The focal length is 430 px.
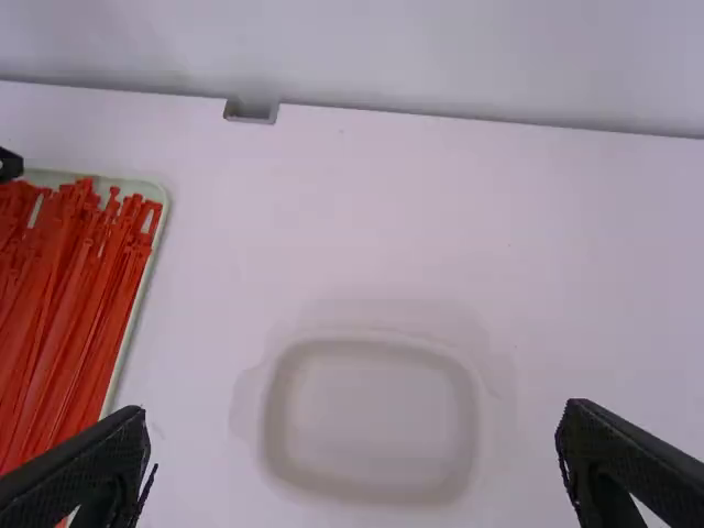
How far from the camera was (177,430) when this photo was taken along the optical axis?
15.74 inches

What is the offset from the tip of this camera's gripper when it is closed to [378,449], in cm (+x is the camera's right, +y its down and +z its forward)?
(2.2, 12.8, 29.4)

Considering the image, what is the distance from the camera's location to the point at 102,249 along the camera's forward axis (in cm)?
45.7

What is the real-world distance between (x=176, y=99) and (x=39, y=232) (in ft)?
0.718

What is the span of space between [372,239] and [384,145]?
11.8cm

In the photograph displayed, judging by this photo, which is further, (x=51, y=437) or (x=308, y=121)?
(x=308, y=121)

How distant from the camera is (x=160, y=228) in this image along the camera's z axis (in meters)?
0.459

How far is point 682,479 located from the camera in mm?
61

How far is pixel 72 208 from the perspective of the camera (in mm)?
463

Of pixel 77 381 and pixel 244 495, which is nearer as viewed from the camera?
pixel 244 495

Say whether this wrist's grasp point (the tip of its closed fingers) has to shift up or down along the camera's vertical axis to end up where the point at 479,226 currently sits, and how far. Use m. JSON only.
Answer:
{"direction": "up", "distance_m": 0.081}

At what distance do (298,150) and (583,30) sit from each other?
12.13 inches

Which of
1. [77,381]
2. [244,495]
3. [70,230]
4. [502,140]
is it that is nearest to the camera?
[244,495]

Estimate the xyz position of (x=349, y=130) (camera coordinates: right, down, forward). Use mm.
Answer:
(-5, -163, 506)

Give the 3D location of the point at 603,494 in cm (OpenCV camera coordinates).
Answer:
(4.8, 4.3, 8.2)

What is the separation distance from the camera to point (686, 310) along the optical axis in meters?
0.427

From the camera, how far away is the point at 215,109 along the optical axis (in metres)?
0.520

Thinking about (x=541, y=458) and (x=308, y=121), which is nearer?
(x=541, y=458)

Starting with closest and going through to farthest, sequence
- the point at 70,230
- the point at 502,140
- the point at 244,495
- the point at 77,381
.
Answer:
1. the point at 244,495
2. the point at 77,381
3. the point at 70,230
4. the point at 502,140

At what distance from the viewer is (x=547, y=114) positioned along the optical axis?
506 millimetres

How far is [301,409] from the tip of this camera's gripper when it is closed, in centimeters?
32.6

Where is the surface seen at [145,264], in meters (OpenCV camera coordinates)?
(-0.215, -0.005, 0.444)

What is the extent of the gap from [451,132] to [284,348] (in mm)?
309

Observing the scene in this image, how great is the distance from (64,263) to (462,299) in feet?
1.363

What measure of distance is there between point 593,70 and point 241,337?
1.475 feet

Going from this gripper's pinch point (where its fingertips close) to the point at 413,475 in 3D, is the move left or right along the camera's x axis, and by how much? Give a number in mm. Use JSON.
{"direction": "right", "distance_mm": 52}

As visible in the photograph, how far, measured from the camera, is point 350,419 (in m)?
0.398
